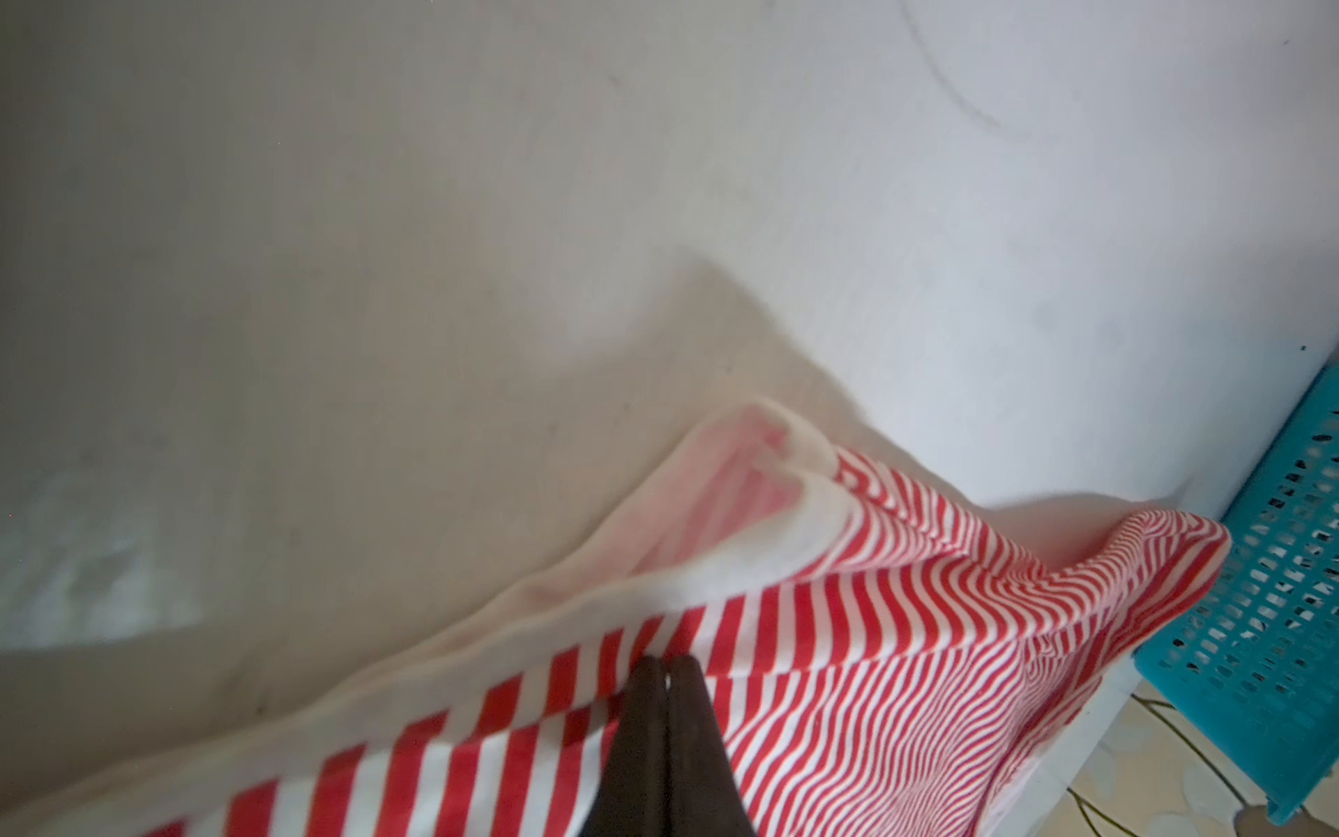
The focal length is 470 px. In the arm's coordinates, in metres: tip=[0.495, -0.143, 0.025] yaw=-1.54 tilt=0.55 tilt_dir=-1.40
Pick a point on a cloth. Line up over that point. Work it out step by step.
Cloth: at (774, 594)
Going straight down, the gripper lands at: (662, 672)
Gap right in the picture ≈ 0.026 m
Gap up in the picture ≈ 0.009 m
Picture right, in the arm's axes = (cos(yaw), sin(yaw)) = (cos(-1.54), sin(-1.54)) = (0.031, -1.000)
Picture up, in the arm's axes = (-sin(yaw), cos(yaw)) = (1.000, 0.031)
Move = gap right × picture right + gap up × picture up = 0.026 × (0.031, -1.000) + 0.009 × (1.000, 0.031) = (0.010, -0.026) m
Goal = tip + move = (0.495, -0.143) + (0.010, -0.026) = (0.505, -0.169) m
Distance to move = √(0.010² + (-0.026)²) = 0.028 m
Already lined up (within 0.02 m)? 0.028 ≥ 0.02, so no
